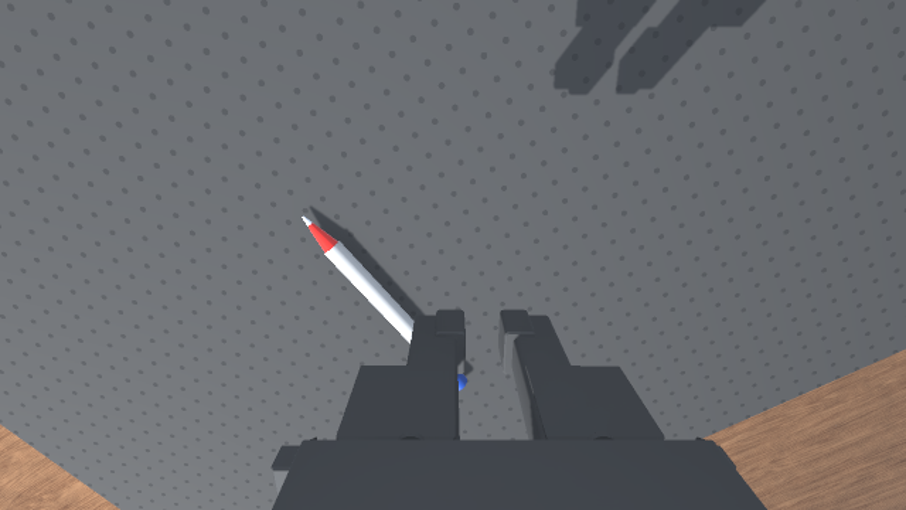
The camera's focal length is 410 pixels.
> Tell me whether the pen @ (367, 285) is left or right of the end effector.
Left
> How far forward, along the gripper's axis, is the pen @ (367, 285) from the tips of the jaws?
3.4 in
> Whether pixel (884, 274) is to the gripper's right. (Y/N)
Y
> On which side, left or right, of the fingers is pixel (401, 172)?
Left
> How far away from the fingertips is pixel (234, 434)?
9.0 in
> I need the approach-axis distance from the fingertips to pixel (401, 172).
3.7 in
